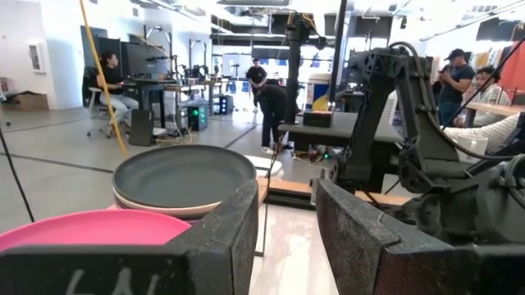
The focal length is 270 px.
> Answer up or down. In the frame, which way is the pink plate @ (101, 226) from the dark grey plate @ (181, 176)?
down
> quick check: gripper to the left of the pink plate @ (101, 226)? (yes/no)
no
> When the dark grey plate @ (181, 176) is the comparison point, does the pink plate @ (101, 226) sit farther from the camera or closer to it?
closer
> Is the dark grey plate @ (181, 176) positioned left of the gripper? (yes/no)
yes
